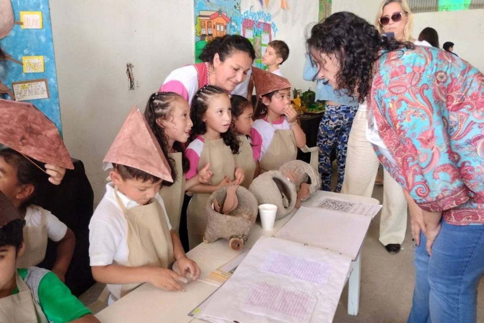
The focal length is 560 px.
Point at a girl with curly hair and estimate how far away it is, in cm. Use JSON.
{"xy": [209, 152], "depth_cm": 252.7}
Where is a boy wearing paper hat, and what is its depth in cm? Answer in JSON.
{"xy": [135, 217], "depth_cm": 181.6}
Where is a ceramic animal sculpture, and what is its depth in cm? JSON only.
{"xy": [231, 215], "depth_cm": 199.2}
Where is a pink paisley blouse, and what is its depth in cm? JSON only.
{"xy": [432, 130], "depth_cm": 151.0}
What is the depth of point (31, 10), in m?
2.574
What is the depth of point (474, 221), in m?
1.678
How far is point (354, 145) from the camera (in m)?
3.181
